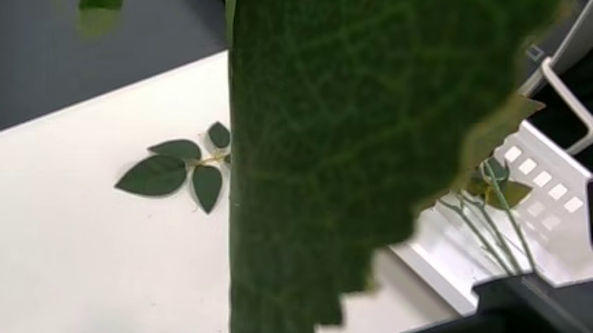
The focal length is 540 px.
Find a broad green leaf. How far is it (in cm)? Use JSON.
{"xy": [155, 175], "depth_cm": 55.1}
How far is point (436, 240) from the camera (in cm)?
64.7
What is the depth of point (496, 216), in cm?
71.8
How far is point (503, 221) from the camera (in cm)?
71.8
